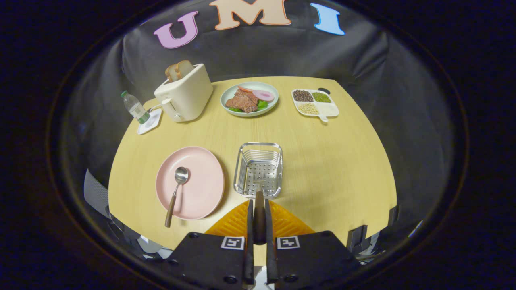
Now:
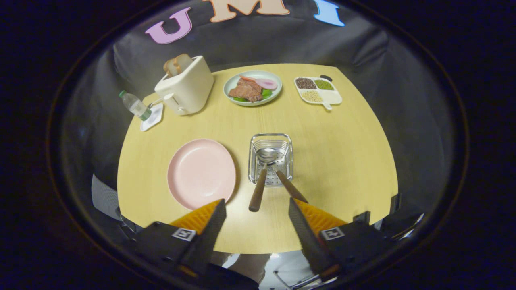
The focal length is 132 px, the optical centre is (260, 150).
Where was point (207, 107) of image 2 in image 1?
[204, 115]
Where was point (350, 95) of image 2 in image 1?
[348, 107]
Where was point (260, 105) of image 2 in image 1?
[255, 116]
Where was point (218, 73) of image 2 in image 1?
[217, 84]
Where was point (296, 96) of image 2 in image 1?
[292, 108]
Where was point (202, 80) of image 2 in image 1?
[201, 88]
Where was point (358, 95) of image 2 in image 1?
[356, 108]
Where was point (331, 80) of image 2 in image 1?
[329, 93]
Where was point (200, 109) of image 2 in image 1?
[196, 117]
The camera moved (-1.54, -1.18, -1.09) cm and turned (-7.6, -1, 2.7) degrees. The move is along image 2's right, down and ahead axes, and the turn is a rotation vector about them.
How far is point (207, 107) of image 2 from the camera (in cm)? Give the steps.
Match in image 1: (204, 115)
Lens distortion: too large to triangulate
Estimated depth: about 42.1 cm
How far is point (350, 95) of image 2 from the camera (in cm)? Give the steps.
Match in image 1: (348, 107)
Lens distortion: too large to triangulate
Estimated depth: about 39.5 cm
